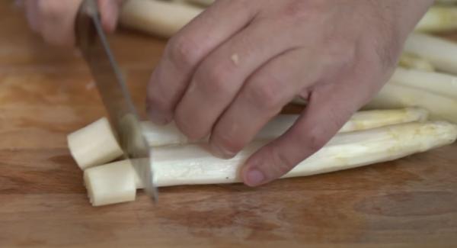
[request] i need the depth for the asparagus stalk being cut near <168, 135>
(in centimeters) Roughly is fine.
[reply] 52 centimeters
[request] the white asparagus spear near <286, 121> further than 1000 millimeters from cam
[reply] no
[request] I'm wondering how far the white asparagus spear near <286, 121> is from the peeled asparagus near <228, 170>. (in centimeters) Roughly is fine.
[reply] 5 centimeters
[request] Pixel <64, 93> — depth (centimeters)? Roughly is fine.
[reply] 58 centimeters
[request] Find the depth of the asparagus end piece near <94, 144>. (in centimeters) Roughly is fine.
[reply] 51 centimeters
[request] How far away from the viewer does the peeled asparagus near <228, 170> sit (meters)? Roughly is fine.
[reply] 0.51 meters
